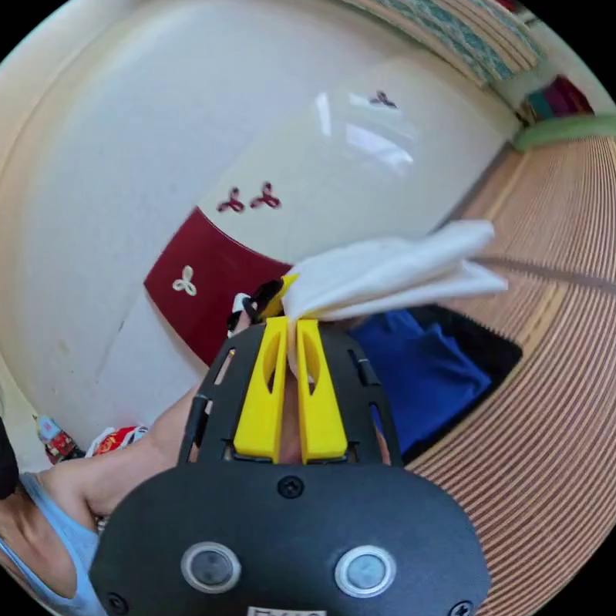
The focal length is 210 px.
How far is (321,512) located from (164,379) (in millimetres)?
974

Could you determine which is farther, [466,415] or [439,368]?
[439,368]

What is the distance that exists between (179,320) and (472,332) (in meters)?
0.789

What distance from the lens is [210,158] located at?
605 millimetres

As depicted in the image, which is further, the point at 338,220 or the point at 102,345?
the point at 102,345

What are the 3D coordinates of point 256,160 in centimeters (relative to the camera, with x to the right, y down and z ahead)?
(-15.7, -47.9, 59.8)

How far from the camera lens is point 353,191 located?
578 mm

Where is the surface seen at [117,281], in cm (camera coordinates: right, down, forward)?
(-79.9, -12.5, 68.8)

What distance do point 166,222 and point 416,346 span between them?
2.775 feet

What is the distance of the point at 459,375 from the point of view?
0.828 feet

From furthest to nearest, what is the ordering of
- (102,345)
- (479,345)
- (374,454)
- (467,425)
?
1. (102,345)
2. (479,345)
3. (467,425)
4. (374,454)

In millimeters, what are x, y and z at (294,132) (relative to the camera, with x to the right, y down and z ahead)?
(-30, -578, 579)

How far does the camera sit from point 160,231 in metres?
0.651

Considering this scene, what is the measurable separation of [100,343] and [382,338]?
1223 mm

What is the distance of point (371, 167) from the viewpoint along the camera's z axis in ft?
1.868

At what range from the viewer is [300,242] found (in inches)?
23.34

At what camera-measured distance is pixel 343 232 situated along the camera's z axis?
23.23 inches

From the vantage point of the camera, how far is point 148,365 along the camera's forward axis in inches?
29.44

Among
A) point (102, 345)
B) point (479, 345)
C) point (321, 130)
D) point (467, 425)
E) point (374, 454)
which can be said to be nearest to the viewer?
point (374, 454)

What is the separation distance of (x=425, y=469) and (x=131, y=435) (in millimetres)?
1273

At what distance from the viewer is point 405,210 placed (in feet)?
1.909

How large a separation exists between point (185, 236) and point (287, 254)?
0.367 metres

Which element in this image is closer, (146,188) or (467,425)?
(467,425)
